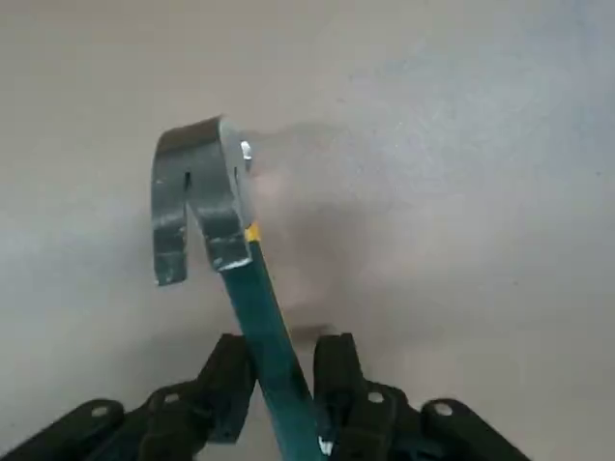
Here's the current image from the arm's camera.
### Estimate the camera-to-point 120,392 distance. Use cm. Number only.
19.7

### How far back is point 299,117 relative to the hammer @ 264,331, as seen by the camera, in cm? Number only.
5.0

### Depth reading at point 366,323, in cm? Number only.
18.9

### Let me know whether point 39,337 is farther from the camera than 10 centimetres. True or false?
true

